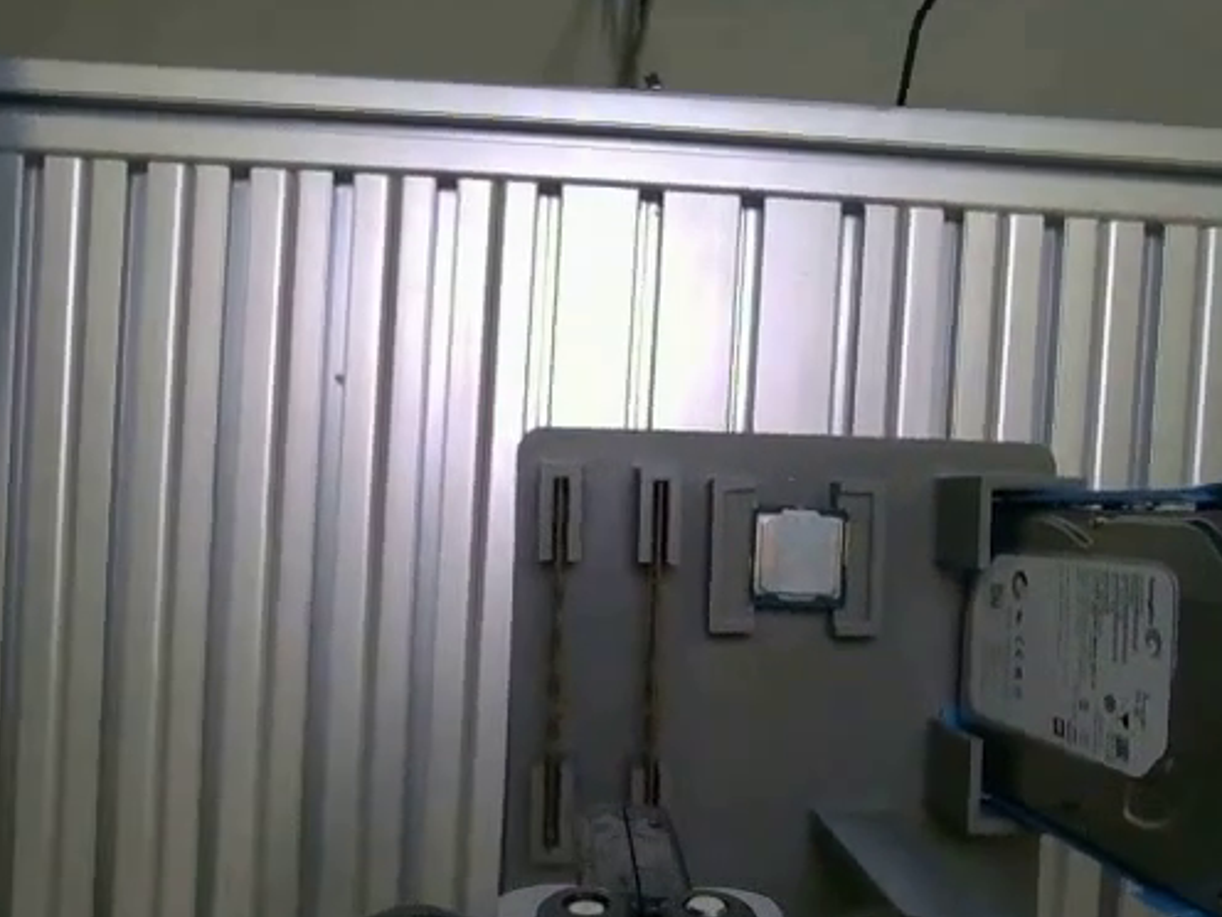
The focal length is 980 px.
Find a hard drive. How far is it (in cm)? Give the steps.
Position in the image: (1139, 713)
Edge pixels: (1142, 882), (1148, 512)
Size in the image = √((1148 − 1142)² + (882 − 512)²) = 370 px
Physical size ≈ 10.1 cm
Depth = focal length × physical size ÷ size in the image = 980 × 10.1 ÷ 370 = 26.8 cm
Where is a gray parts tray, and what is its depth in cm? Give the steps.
Position in the image: (784, 706)
Edge pixels: (513, 667), (953, 685)
Size in the image = √((953 − 513)² + (685 − 667)²) = 440 px
Physical size ≈ 16.9 cm
Depth = focal length × physical size ÷ size in the image = 980 × 16.9 ÷ 440 = 37.6 cm
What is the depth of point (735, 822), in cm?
37.2
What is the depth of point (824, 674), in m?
0.371
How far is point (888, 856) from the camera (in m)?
0.325
